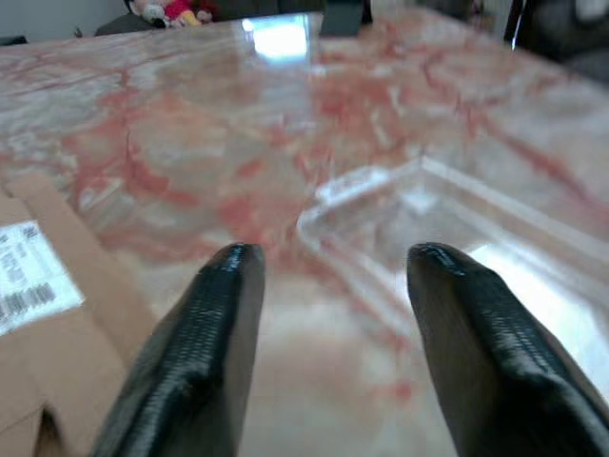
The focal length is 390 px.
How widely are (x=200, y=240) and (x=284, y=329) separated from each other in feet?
0.286

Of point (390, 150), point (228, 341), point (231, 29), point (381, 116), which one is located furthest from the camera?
point (231, 29)

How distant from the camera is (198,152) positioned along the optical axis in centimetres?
32.2

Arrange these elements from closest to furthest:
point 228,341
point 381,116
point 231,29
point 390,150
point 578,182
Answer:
point 228,341 < point 578,182 < point 390,150 < point 381,116 < point 231,29

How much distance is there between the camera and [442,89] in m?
0.395

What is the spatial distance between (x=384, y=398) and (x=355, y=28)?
0.584m

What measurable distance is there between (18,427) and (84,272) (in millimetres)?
85

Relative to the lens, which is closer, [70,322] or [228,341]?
[228,341]

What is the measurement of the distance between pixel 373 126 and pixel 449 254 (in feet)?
0.874

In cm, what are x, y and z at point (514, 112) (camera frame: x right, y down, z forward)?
(18.4, -10.5, 34.1)

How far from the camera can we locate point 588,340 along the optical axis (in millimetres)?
162

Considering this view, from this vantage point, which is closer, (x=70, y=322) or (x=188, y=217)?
(x=70, y=322)

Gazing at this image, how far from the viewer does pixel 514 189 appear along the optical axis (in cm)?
25.0

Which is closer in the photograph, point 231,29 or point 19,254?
point 19,254

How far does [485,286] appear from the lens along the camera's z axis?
73 millimetres

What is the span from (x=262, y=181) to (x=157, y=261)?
0.095 metres

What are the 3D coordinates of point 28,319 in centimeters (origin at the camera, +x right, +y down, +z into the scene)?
(-12.7, 4.0, 17.8)

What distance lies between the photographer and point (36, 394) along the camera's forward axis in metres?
0.148

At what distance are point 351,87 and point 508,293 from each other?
38.5cm

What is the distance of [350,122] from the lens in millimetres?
347

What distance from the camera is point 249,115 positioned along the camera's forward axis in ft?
1.233

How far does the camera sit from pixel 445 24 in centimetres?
63.3

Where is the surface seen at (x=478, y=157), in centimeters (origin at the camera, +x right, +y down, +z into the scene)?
(12.6, -5.4, 28.4)
